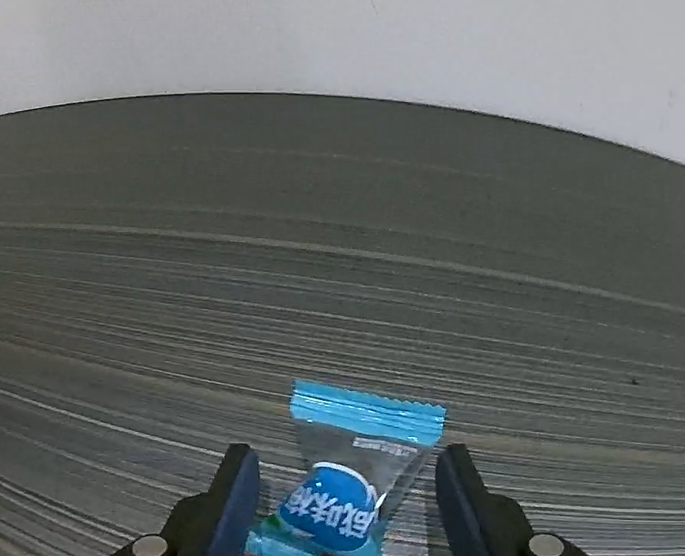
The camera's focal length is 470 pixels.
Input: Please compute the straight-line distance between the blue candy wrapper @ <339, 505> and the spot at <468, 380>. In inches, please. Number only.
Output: 2.7
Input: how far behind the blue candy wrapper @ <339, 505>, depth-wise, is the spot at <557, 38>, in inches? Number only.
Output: 5.5
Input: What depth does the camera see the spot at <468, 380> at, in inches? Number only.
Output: 6.1
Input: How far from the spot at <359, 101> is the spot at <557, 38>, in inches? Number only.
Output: 5.3
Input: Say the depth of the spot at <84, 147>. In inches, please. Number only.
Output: 10.9
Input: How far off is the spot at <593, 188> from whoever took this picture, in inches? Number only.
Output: 9.3
